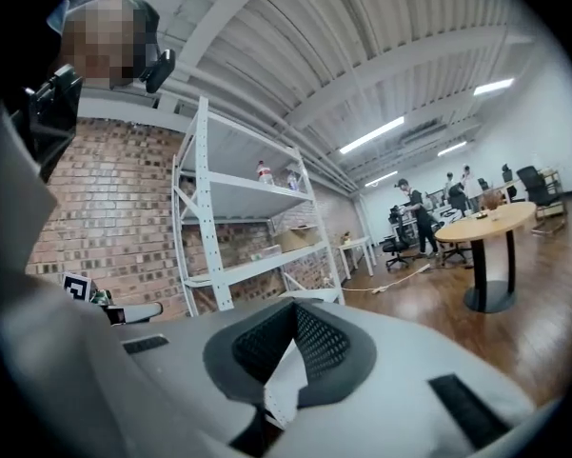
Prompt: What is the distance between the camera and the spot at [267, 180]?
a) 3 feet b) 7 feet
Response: a

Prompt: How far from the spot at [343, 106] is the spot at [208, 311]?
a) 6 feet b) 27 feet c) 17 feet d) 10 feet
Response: d

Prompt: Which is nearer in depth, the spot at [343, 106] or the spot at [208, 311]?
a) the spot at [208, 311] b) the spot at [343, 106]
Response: a

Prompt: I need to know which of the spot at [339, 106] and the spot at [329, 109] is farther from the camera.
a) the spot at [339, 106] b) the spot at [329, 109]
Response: a

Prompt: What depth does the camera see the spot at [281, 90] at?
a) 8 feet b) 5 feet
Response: b

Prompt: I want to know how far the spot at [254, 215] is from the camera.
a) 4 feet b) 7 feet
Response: a

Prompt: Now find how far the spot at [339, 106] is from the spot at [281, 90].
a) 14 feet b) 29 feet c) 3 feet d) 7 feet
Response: c

